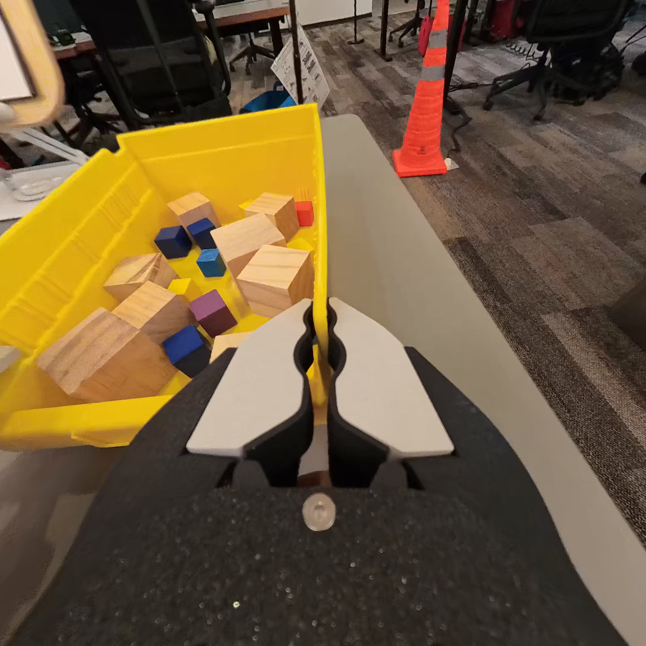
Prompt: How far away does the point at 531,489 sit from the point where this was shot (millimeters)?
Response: 57 mm

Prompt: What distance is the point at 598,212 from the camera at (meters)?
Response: 1.311 m

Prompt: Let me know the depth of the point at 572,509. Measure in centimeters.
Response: 15.3 cm

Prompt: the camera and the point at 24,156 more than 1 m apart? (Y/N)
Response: Y

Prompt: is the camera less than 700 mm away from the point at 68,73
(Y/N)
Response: N

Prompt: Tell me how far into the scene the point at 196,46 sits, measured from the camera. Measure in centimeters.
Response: 126.6 cm

